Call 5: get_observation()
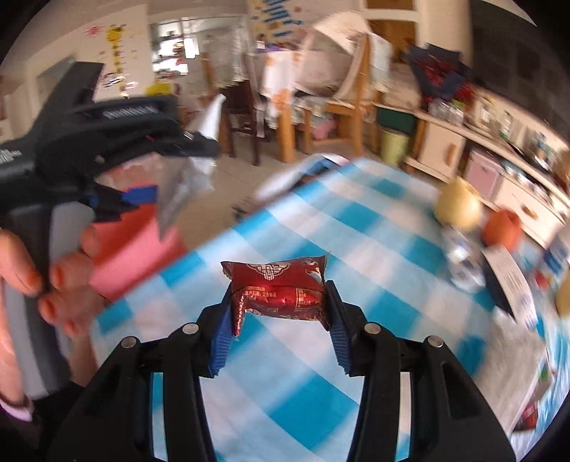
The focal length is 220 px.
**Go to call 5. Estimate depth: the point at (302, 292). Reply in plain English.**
It's roughly 10.3 cm from the lens.

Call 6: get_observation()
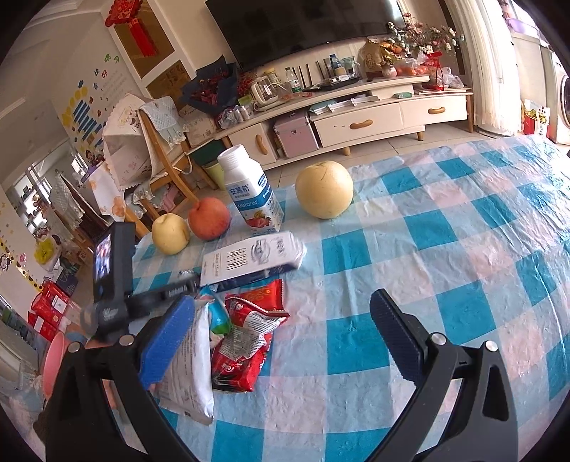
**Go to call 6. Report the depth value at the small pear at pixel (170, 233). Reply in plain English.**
It's roughly 37.0 cm from the lens.

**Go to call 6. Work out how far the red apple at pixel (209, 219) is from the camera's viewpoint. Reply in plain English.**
Somewhere near 35.4 cm.

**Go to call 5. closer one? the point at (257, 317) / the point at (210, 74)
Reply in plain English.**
I'd say the point at (257, 317).

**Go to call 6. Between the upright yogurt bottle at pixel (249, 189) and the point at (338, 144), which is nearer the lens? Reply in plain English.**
The upright yogurt bottle at pixel (249, 189) is nearer the lens.

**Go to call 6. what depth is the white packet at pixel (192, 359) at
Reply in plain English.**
It's about 17.7 cm away.

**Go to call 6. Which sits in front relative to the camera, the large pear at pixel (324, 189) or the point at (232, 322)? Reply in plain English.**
The point at (232, 322) is closer.

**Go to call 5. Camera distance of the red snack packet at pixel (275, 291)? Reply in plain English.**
10.4 cm or so.

